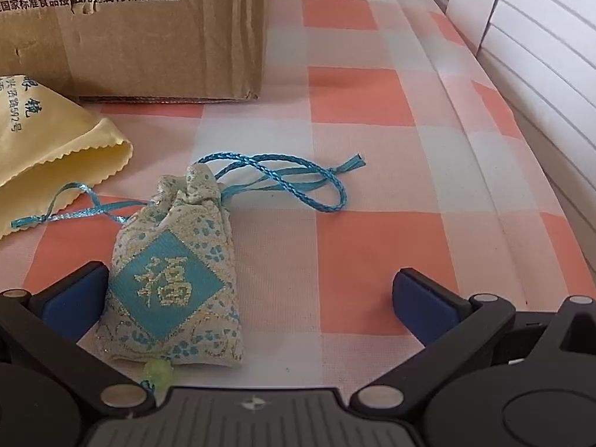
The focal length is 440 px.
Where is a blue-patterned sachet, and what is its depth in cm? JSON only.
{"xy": [171, 278], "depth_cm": 13.1}
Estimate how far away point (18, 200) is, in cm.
16.4
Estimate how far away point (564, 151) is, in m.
0.272
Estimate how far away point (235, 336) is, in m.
0.128
